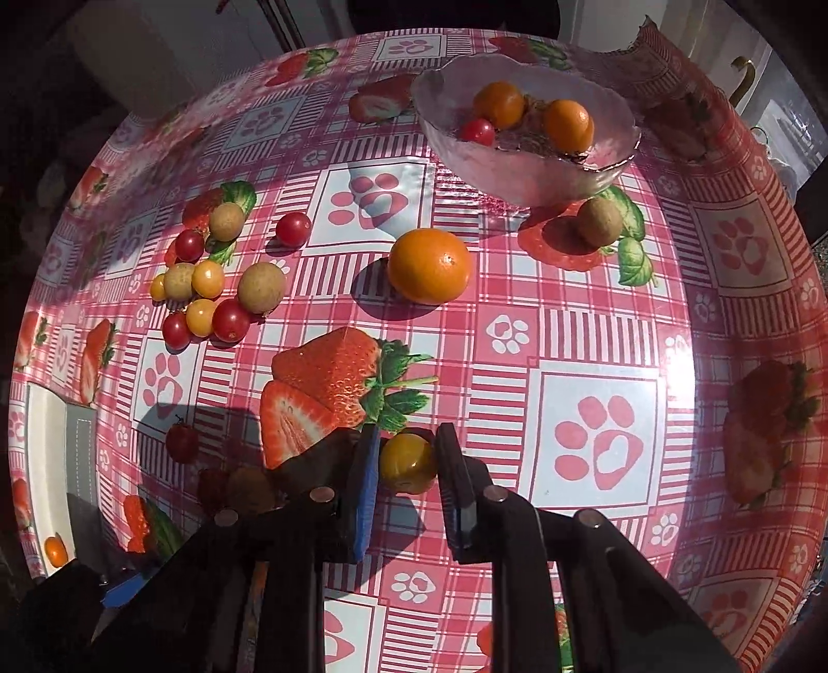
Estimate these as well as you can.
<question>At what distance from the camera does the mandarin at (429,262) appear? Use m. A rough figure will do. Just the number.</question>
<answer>0.12</answer>
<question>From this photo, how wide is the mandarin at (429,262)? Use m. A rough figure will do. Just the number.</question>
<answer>0.04</answer>
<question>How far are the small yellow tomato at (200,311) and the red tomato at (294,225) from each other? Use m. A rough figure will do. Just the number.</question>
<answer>0.07</answer>
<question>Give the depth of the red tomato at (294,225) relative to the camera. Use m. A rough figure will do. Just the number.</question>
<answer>0.16</answer>
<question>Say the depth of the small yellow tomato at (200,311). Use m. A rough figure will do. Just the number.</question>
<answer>0.15</answer>
